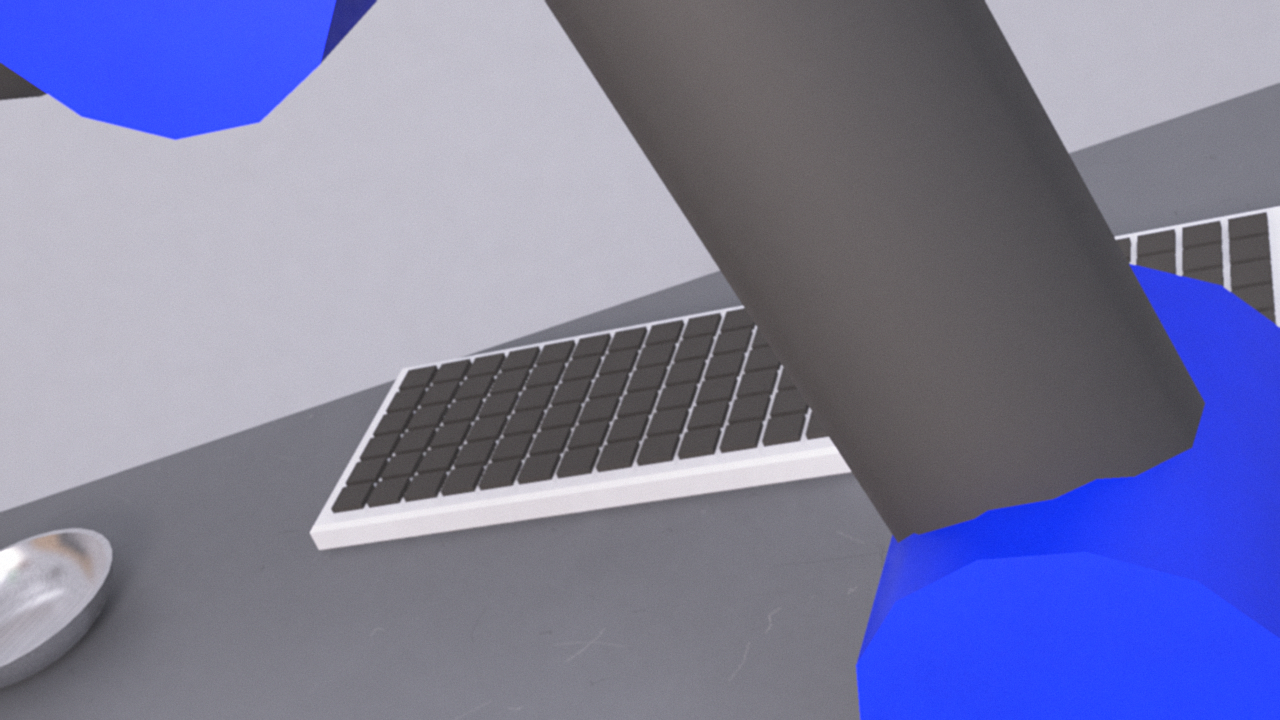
Q1. If I drew a straight line from pixel (391, 370) to pixel (97, 220), how long would it be?
1. 14.2 ft
2. 2.2 ft
3. 7.6 ft
4. 4.0 ft
A1. 4. 4.0 ft

Q2. If I drew a straight line from pixel (1093, 207) to pixel (489, 503), how long would it be?
1. 1.0 ft
2. 1.7 ft
A2. 2. 1.7 ft

Q3. If I drew a straight line from pixel (1251, 53) to pixel (83, 344), how long would it be?
1. 6.3 ft
2. 13.2 ft
A3. 1. 6.3 ft

Q4. Determine whether pixel (83, 344) is positioned farther from the camera than pixel (97, 220).
1. Yes
2. No
A4. 2. No

Q5. Tell me the distance from the camera to pixel (1251, 53).
1. 33.1 ft
2. 16.9 ft
3. 8.6 ft
A5. 3. 8.6 ft

Q6. How far away does pixel (489, 503) sit from the point where this was shot?
1. 2.7 ft
2. 7.9 ft
3. 4.7 ft
A6. 1. 2.7 ft

